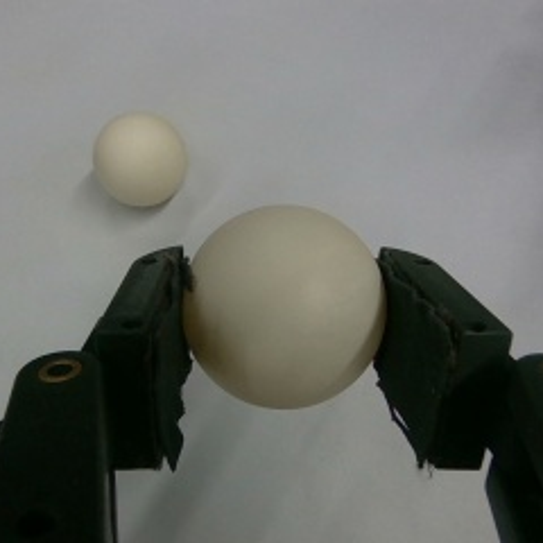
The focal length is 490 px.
> Find the true width of the white ball at [141, 161]. (in centimeters)
3.8 cm
> Give me the range from the camera to the white ball at [141, 161]. (in centimeters)
19.8 cm
